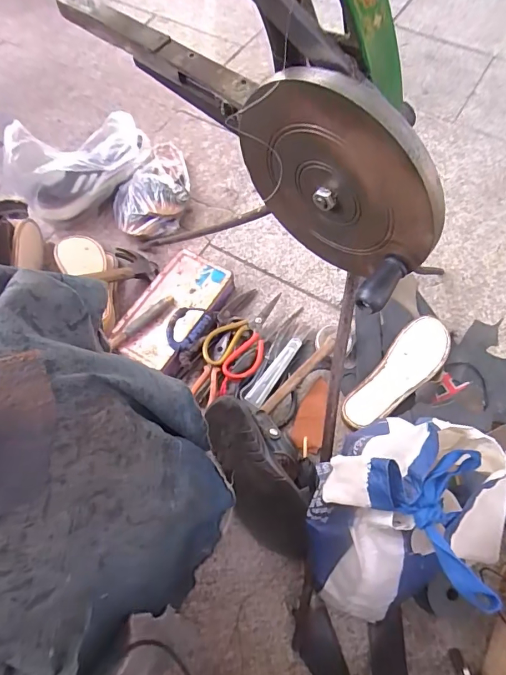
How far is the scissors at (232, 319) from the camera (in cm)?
75.4
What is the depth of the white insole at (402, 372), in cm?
69.9
